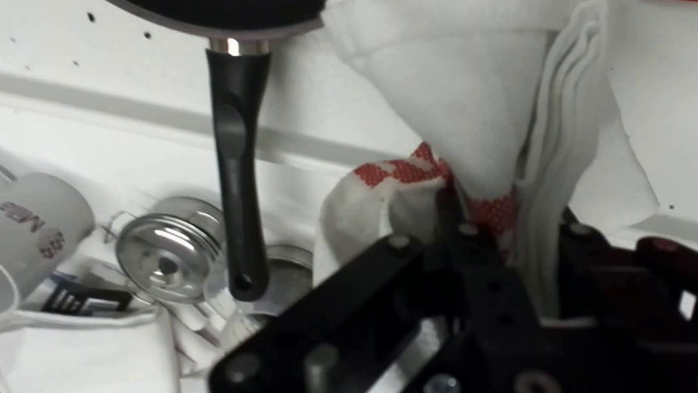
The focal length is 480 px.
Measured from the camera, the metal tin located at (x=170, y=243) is 401 millimeters away.
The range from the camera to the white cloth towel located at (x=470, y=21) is 138 millimeters.
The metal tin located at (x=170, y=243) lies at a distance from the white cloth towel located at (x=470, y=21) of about 355 millimeters.
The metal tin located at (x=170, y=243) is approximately 80 millimeters in width.
